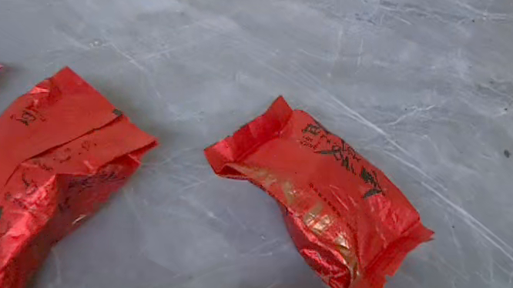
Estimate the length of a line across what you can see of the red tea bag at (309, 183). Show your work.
Physical size ~ 9.4 cm
Edges: (249, 122), (396, 270)
Apparent size = sqrt((396 - 249)**2 + (270 - 122)**2) = 209 px
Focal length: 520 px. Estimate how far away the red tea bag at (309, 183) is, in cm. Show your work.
Depth = focal length * physical size / apparent size = 520 * 9.4 / 209 = 23.4 cm
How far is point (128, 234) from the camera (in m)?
0.23
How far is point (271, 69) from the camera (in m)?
0.31
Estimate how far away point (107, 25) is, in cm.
30.1
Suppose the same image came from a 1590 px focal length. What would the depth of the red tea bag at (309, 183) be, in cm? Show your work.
Depth = focal length * physical size / apparent size = 1590 * 9.4 / 209 = 71.5 cm
